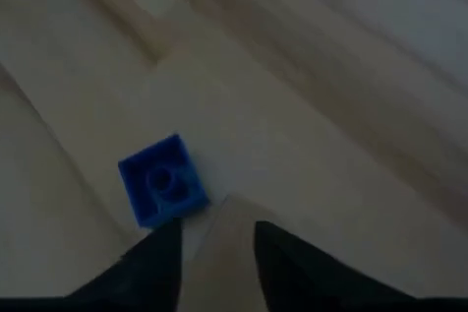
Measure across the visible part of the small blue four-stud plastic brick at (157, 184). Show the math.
Real span ≈ 3.2 cm
Opposite edges: (129, 197), (193, 168)
Apparent span = sqrt((193 - 129)^2 + (197 - 168)^2) = 70 px
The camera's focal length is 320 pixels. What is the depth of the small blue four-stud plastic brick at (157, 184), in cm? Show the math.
Depth = focal length * real span / apparent span = 320 * 3.2 / 70 = 14.6 cm
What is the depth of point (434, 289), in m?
0.13
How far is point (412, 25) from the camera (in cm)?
15.7
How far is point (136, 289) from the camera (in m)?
0.06
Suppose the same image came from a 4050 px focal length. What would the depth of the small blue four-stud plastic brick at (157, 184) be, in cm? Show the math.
Depth = focal length * real span / apparent span = 4050 * 3.2 / 70 = 185.1 cm
